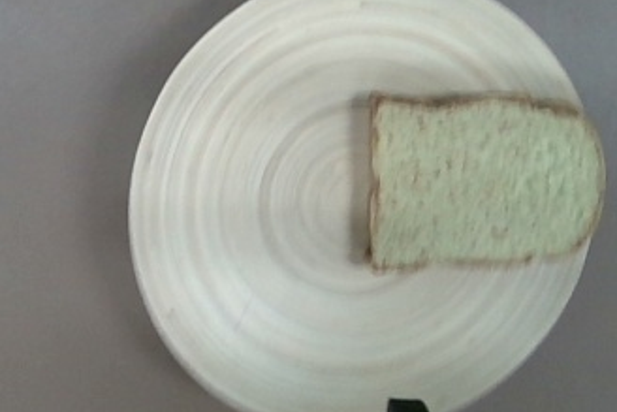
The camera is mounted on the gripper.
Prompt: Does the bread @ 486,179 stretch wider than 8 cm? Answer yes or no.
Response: yes

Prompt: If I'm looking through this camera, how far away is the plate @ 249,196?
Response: 48.0 cm

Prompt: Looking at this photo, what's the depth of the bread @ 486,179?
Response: 46.3 cm

